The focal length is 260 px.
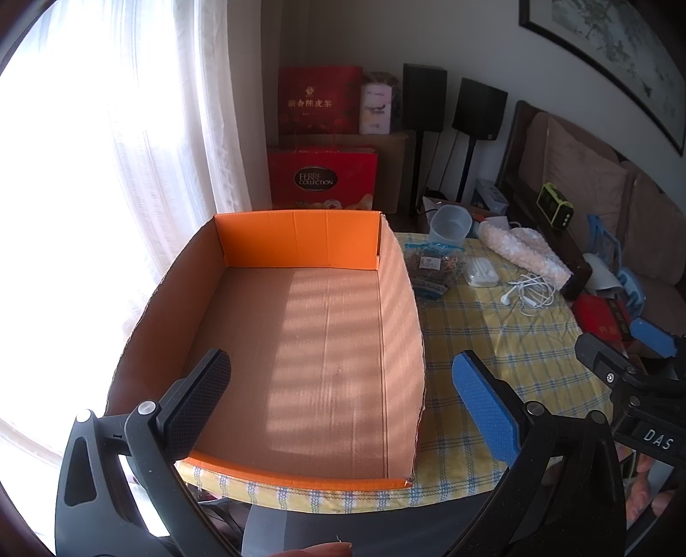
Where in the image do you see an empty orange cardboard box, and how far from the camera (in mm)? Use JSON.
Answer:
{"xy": [300, 326], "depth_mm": 311}

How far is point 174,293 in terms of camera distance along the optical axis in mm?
255

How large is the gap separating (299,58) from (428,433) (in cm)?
105.9

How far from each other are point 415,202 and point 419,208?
1.07 inches

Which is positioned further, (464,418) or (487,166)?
(487,166)

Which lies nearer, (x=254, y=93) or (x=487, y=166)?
(x=254, y=93)

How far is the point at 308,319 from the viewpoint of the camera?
0.318 metres

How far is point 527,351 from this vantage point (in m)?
0.280

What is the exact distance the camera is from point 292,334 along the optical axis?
301mm

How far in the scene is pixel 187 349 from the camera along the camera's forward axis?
271 mm

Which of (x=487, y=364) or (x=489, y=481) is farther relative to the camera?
(x=487, y=364)

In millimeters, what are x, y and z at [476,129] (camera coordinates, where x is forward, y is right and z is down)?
(753, 486, -526)

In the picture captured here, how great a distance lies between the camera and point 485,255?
42.6 cm

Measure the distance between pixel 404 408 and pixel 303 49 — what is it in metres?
1.065

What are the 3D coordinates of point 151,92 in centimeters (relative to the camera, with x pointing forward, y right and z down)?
(23.5, -27.0, -26.3)

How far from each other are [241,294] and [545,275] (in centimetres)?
46.2

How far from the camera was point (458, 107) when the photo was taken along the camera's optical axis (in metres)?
0.762

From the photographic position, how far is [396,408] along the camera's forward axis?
213mm
